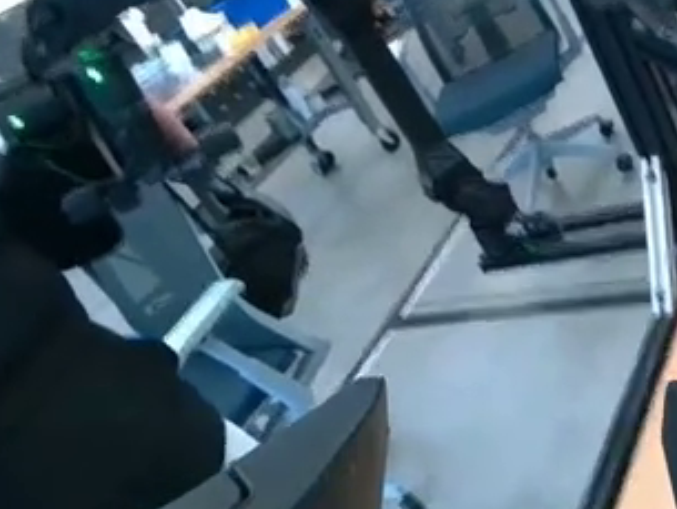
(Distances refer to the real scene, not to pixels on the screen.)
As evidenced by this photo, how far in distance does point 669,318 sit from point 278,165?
3.93 meters

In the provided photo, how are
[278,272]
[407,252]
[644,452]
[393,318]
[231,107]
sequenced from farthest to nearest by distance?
[231,107] > [407,252] > [393,318] > [278,272] > [644,452]

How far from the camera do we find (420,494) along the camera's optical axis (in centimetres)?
189.3

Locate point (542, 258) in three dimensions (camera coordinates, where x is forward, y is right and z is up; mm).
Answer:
(837, 244, -5)

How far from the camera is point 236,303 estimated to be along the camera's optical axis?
5.325 feet

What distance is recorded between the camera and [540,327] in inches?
85.20

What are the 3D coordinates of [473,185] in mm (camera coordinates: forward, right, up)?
(837, 160, 81)

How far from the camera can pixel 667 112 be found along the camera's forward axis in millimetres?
641

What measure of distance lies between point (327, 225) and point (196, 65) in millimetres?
1049

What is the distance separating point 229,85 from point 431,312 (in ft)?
6.75

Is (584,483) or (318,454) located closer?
(318,454)

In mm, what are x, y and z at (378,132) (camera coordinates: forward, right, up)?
(4484, 260, 746)

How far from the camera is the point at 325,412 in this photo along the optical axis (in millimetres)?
92

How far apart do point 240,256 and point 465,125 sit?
1.18 meters

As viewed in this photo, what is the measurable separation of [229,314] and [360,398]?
1.57 m

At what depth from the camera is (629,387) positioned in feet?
1.95

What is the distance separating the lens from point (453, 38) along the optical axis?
9.757ft

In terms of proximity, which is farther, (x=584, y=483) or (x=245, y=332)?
(x=245, y=332)

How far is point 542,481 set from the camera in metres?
1.66

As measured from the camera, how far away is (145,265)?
1867 mm

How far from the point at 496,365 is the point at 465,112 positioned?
96.0 cm

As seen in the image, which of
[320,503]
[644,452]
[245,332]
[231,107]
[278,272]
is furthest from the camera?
[231,107]

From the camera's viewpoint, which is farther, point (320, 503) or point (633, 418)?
point (633, 418)
